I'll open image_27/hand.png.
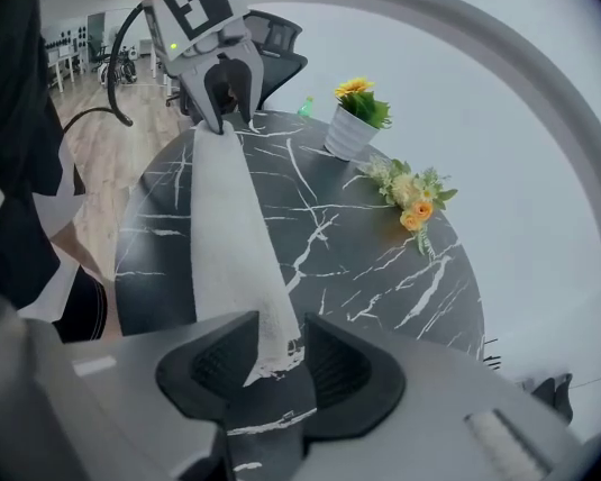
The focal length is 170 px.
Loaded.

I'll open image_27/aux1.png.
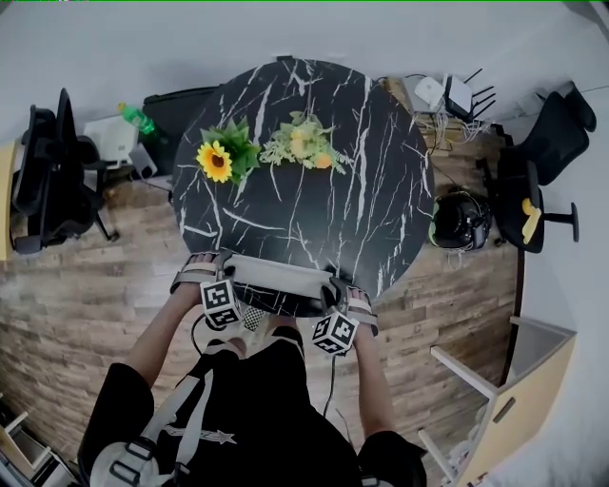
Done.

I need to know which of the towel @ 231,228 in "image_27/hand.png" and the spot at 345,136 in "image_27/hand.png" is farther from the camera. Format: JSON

{"answer": "spot at 345,136 in \"image_27/hand.png\""}

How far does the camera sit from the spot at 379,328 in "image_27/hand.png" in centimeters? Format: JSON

{"answer_cm": 17.3}

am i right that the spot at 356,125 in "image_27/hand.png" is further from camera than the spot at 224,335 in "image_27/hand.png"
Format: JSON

{"answer": true}

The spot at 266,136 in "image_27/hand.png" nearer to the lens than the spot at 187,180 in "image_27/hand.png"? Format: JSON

{"answer": false}

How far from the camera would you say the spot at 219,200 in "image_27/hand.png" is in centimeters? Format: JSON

{"answer_cm": 15.7}

